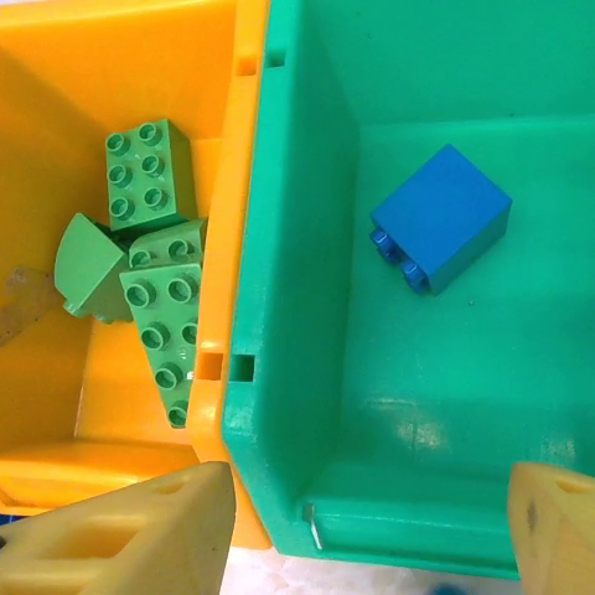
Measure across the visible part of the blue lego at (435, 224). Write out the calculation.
Actual size ≈ 4.8 cm
Endpoints: (394, 263), (487, 177)
Size in the image = √((487 - 394)² + (263 - 177)²) = 127 px
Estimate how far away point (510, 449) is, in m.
0.18
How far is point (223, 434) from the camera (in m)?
0.12
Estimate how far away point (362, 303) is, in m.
0.20
